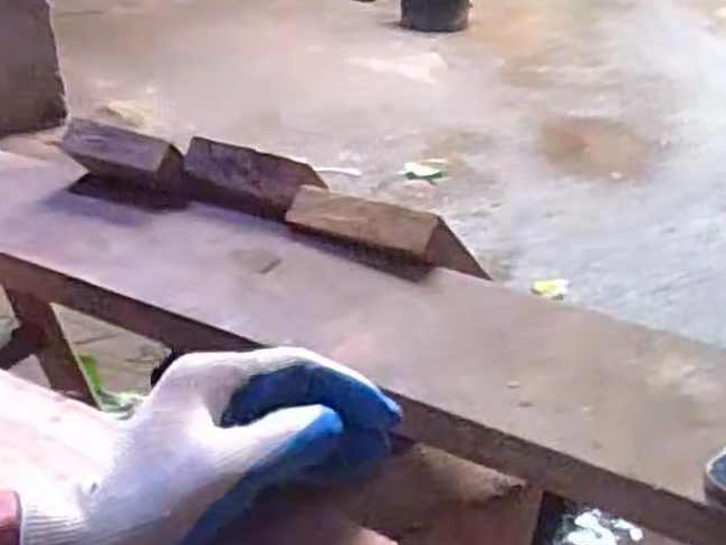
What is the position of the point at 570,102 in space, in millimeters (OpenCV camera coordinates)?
(605, -497, 2504)

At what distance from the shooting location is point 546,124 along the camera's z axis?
2359mm

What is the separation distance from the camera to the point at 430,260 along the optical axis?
0.66 meters

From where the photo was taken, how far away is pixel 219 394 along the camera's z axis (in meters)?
0.37

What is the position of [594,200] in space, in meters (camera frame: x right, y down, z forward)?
(0.510, -0.159, 1.893)

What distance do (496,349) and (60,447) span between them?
274 millimetres

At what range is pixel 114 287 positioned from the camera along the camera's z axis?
25.98 inches

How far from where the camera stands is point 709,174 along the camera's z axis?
6.535ft

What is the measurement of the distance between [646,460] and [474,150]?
1.77 m

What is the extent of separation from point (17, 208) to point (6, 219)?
1.9 cm

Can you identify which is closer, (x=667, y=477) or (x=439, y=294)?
(x=667, y=477)

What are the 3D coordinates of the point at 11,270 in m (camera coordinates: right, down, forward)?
(-0.282, -0.002, 0.709)

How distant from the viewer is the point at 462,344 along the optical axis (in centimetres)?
58.4

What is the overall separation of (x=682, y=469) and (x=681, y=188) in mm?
1581

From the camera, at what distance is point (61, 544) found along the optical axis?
328 millimetres

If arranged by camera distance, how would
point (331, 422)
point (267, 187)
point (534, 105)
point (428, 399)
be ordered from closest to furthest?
point (331, 422)
point (428, 399)
point (267, 187)
point (534, 105)

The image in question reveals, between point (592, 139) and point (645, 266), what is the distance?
67.9 centimetres

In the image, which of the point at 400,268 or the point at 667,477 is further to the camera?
the point at 400,268

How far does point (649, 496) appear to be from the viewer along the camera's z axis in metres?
0.48

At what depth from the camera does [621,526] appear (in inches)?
42.00

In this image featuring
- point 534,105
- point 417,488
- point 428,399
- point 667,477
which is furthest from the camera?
point 534,105

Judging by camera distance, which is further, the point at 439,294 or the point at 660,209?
the point at 660,209
